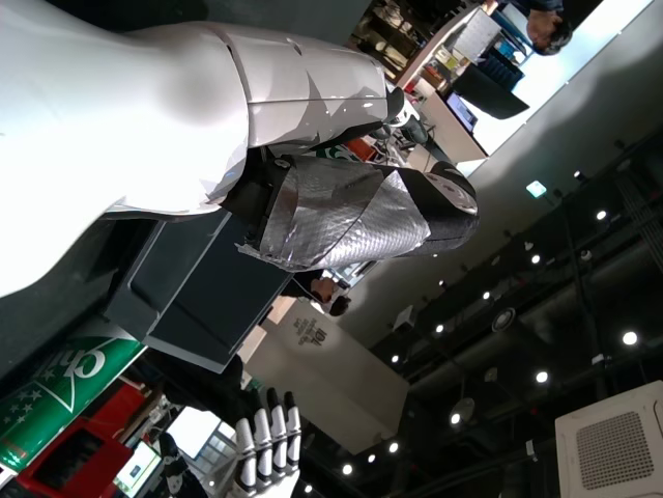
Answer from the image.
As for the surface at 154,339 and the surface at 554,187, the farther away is the surface at 554,187.
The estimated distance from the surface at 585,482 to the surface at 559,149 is 4.7 meters.
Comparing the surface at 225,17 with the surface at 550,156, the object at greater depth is the surface at 550,156.
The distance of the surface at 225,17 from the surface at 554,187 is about 6.9 meters.
